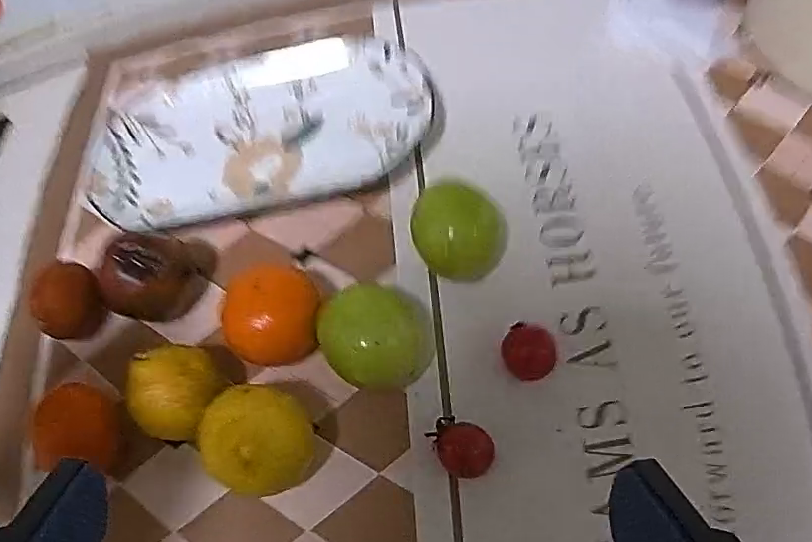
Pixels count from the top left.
Query: Suppose the orange at <270, 301> and the green apple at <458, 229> trade spots. Would the orange at <270, 301> then be the one farther right in the image?
Result: yes
Query: If the camera photo were rotated 180 degrees, which side of the orange at <270, 301> would the green apple appear on: right or left?
Result: left
Query: Viewed upside down, would the green apple look lower in the photo than the small red fruit at <529, 351>?
Result: yes
Query: If the robot turned its wrist camera as little as possible so that the small red fruit at <529, 351> just slipped out of view, would it turn left or right?
Result: left
